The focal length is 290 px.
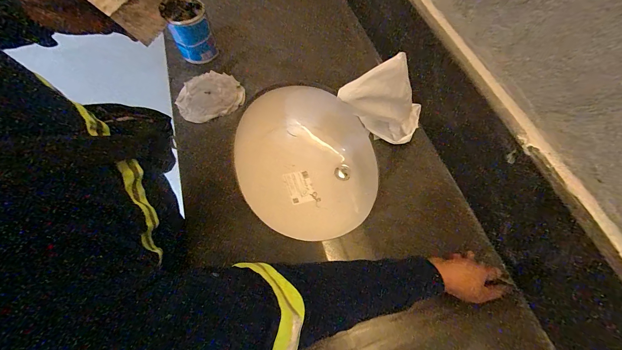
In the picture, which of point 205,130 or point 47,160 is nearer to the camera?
point 47,160

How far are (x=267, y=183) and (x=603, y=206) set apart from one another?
2.242ft

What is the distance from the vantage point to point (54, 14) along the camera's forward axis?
34.0 cm

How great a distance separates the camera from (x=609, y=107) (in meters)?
0.344

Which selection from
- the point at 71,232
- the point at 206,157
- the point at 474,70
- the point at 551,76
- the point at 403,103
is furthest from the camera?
the point at 206,157

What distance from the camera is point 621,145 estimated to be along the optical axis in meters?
0.343

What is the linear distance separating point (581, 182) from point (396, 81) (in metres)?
0.321

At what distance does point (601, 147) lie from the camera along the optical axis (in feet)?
1.196

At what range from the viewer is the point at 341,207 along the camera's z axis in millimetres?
823

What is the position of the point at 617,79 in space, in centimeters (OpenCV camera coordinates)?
(35.3, -11.0, 32.9)

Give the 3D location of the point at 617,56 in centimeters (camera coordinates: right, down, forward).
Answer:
(34.7, -13.4, 32.3)

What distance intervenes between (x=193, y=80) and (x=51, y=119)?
1.705 ft

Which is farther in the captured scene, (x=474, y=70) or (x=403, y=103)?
(x=403, y=103)

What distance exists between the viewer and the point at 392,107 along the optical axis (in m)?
0.583

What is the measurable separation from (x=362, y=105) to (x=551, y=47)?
292 mm

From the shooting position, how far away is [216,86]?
0.769m

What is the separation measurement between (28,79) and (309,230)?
0.607 metres

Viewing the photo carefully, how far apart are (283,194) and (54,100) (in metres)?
0.564

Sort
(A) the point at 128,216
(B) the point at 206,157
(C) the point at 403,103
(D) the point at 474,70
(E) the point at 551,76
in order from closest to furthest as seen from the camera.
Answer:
(A) the point at 128,216
(E) the point at 551,76
(D) the point at 474,70
(C) the point at 403,103
(B) the point at 206,157

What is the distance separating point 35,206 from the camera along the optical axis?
28.7 centimetres

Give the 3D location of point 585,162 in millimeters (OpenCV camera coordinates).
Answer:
(373, -17, 388)

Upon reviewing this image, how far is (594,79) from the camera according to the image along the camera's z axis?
1.155 feet

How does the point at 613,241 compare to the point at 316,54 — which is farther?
the point at 316,54
